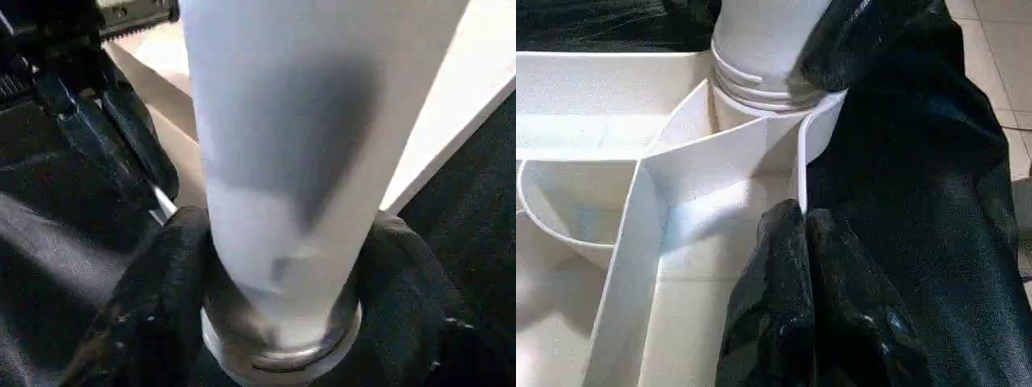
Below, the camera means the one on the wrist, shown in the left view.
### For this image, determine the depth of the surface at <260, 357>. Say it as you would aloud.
eighty-eight millimetres

